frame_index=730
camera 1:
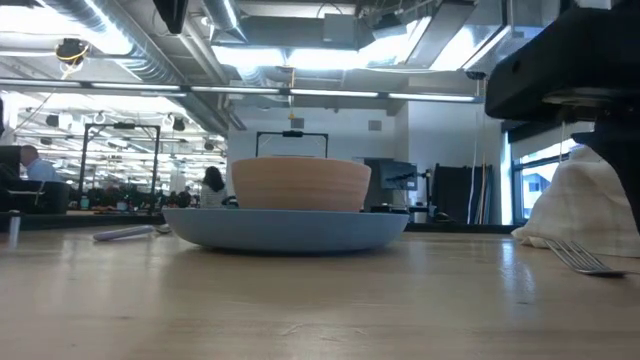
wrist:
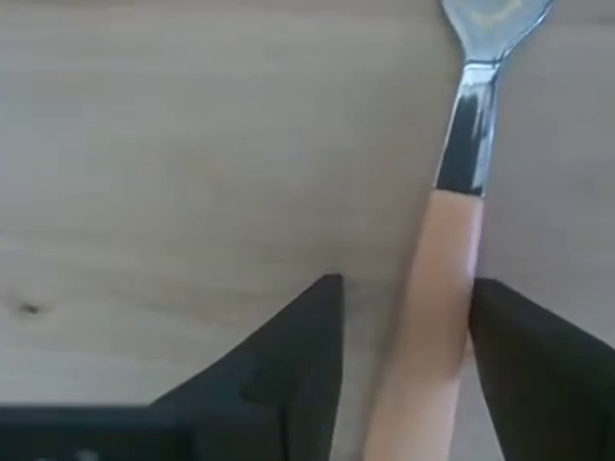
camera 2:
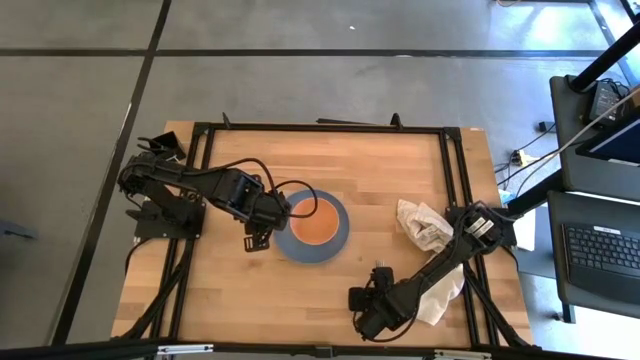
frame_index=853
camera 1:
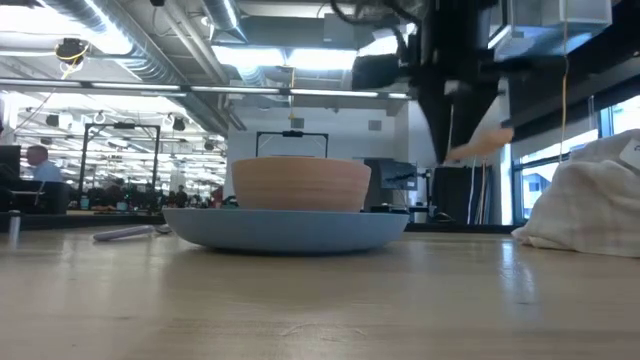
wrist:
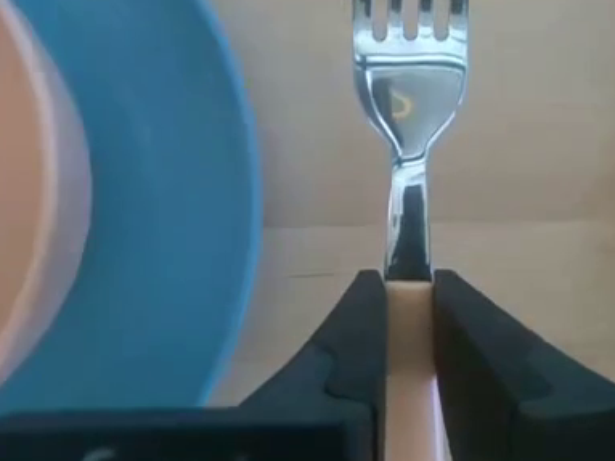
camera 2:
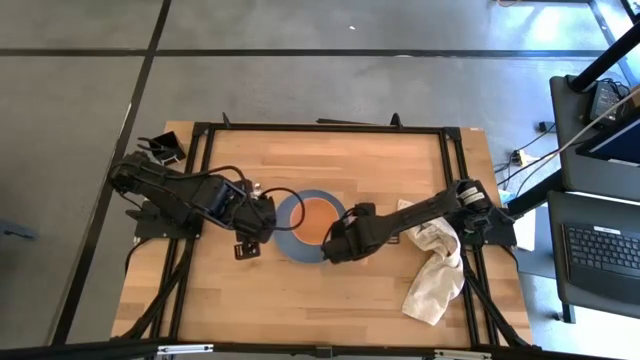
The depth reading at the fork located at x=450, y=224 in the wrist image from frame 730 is four inches.
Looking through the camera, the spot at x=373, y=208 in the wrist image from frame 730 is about four inches away.
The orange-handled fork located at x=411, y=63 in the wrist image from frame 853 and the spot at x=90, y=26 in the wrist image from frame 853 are six inches apart.
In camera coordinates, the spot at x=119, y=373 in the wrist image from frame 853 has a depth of eight inches.
